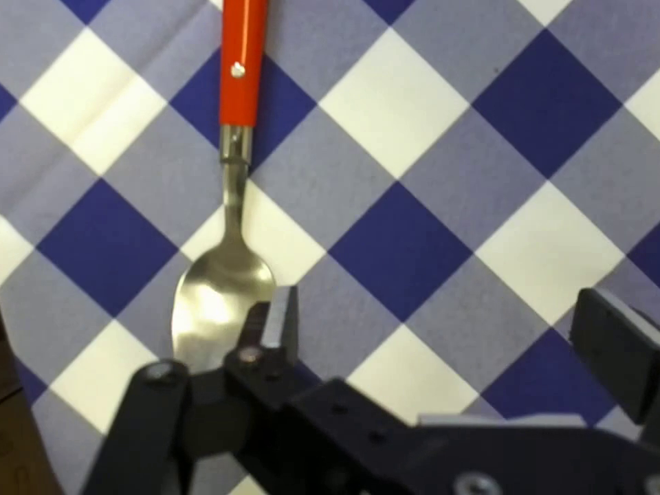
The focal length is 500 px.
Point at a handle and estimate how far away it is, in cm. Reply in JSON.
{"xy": [232, 104], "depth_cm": 19.2}
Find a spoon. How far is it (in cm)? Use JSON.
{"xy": [226, 282], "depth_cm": 20.9}
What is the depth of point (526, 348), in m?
0.209
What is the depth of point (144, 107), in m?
0.203
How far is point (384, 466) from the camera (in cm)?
7.8
